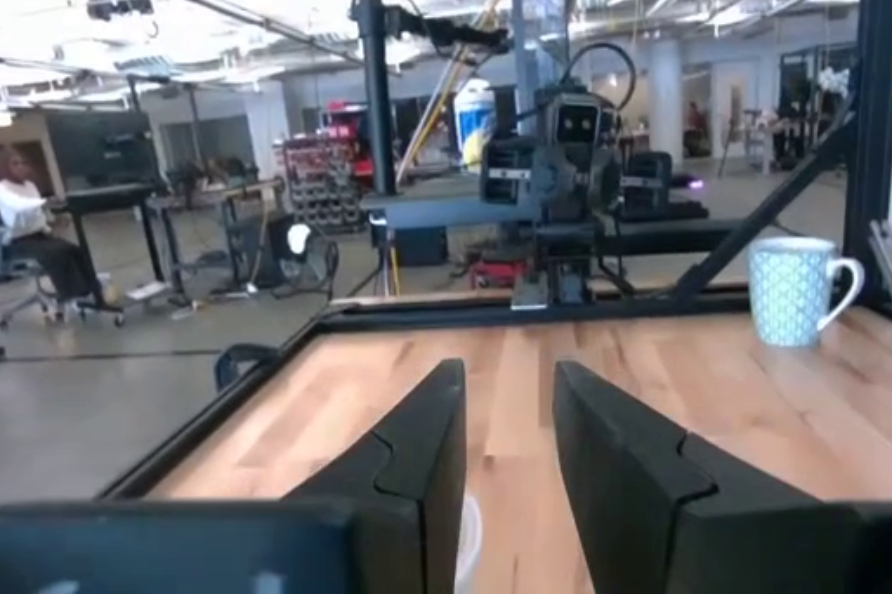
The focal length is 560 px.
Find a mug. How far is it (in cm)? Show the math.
Location: (795, 264)
Edge pixels: (806, 238), (806, 346)
Size in pixels = 346 - 238 = 108 px
Actual size ≈ 9.7 cm
Distance from the camera = focal length × actual size / size in pixels = 560 × 9.7 / 108 = 50.3 cm
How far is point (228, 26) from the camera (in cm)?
350.7
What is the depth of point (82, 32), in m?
3.459
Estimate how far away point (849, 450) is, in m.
0.343
